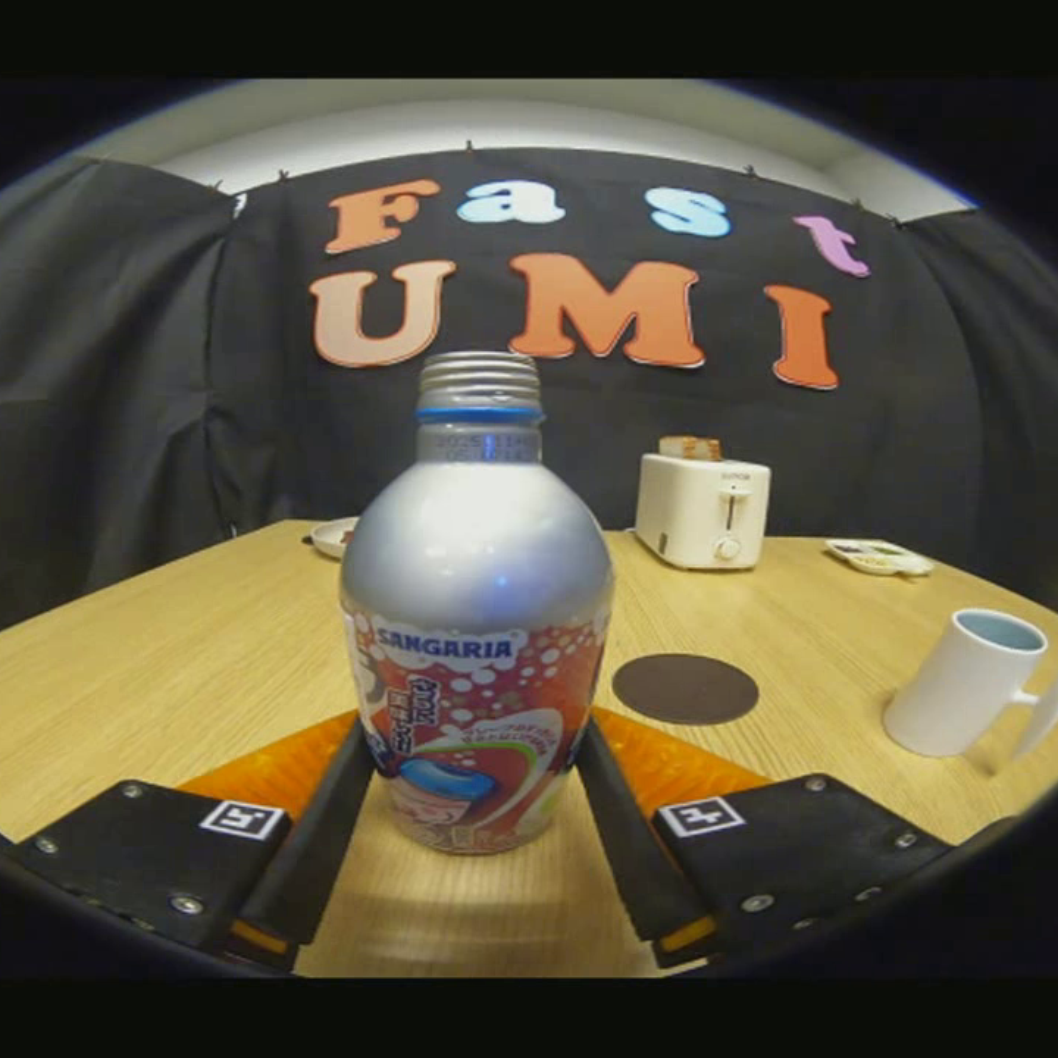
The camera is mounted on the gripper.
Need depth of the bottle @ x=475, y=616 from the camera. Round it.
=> Around 10 centimetres.
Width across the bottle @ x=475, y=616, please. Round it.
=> Around 6 centimetres.
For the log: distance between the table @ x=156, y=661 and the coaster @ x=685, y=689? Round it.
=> Around 36 centimetres.
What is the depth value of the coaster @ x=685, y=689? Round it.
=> Around 26 centimetres.
